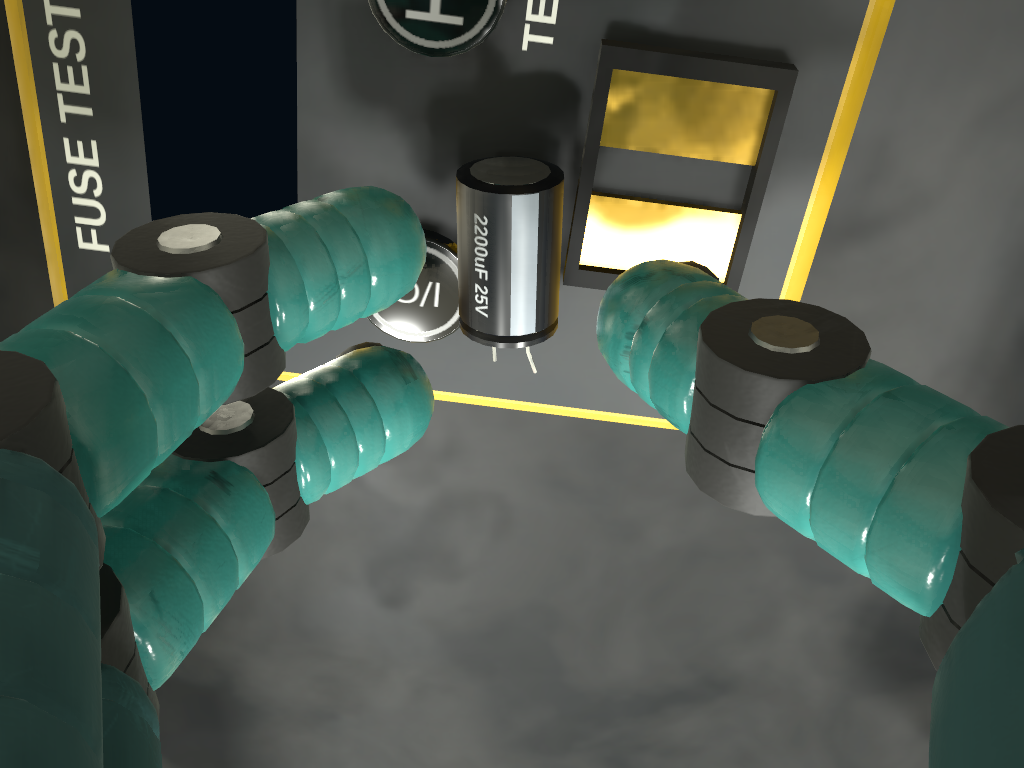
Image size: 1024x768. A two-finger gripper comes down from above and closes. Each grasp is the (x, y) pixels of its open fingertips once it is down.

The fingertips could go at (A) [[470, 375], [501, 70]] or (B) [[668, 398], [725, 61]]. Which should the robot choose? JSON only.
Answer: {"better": "A", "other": "misses"}

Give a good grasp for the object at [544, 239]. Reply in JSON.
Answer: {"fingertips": [[387, 236], [636, 244]]}

